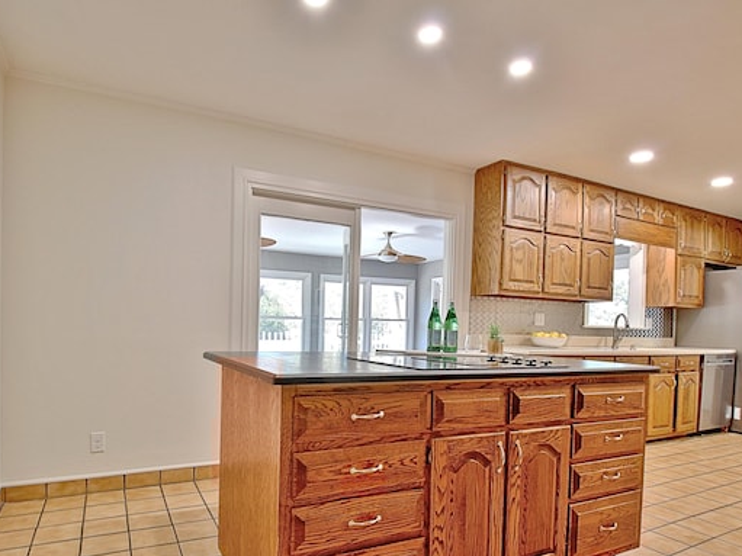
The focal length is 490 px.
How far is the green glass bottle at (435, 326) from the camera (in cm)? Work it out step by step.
Opposite edges: (435, 300), (434, 352)
Actual size: about 26.4 cm
Size in the image = sqrt((435 - 434)^2 + (352 - 300)^2) = 52 px
Depth = focal length * actual size / size in the image = 490 * 26.4 / 52 = 248.8 cm
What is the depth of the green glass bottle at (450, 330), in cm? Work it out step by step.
Opposite edges: (452, 301), (449, 353)
Actual size: about 25.6 cm
Size in the image = sqrt((452 - 449)^2 + (353 - 301)^2) = 52 px
Depth = focal length * actual size / size in the image = 490 * 25.6 / 52 = 241.2 cm
